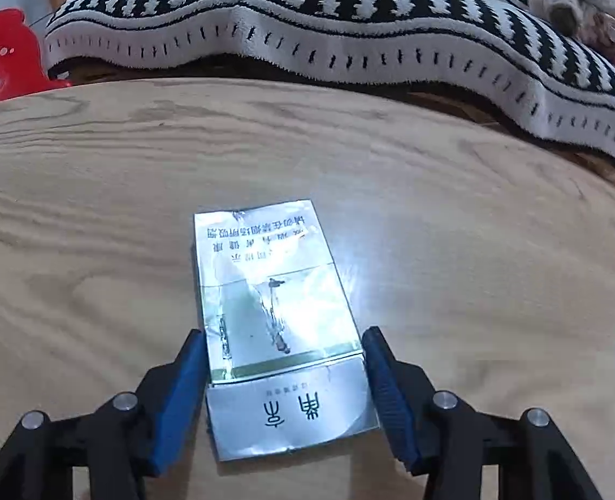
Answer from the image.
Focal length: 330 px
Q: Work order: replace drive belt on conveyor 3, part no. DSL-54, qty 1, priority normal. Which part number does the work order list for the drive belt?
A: DSL-54
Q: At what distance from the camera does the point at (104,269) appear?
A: 5.6 inches
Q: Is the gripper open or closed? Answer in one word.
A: Open
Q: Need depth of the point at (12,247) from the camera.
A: 5.7 inches
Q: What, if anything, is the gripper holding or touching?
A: Its two fingers are at either side of a flat, shiny packet with Chinese writing, and appear to be touching it or nearly so.
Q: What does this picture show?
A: A flat, silvery-white packet with Chinese characters lies on a light wood-grain surface between the two dark fingers of a gripper, with a black-and-white patterned cloth behind.
